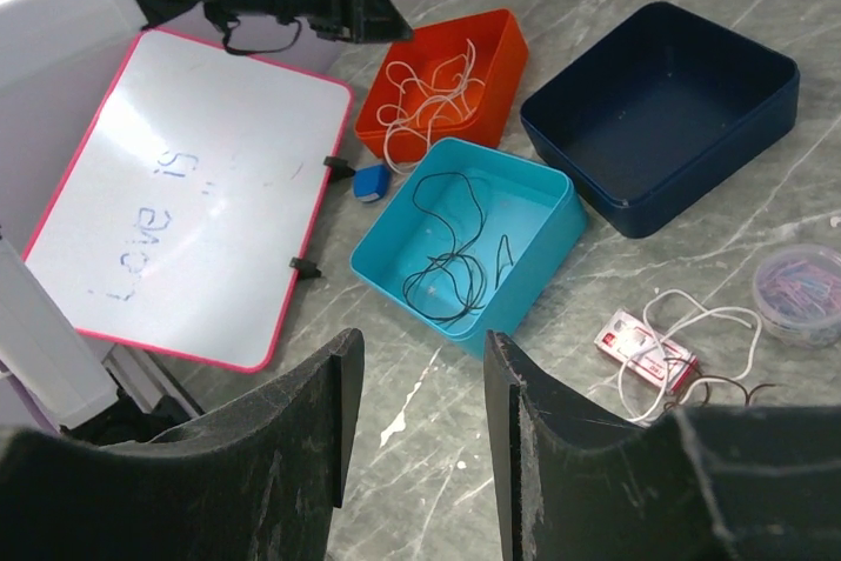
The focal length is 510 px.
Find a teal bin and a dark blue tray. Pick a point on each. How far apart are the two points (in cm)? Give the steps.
Teal bin: pixel (466, 244), depth ≈ 55.2 cm
Dark blue tray: pixel (671, 102), depth ≈ 51.4 cm
Offset in the image plane ≈ 24.9 cm
Depth offset = 55.2 − 51.4 = 3.8 cm
Straight-line distance = √(offset in the image plane² + depth offset²) = √(24.9² + 3.8²) = 25.2 cm
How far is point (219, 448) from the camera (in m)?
0.06
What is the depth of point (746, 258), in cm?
41.3
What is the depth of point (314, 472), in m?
0.09
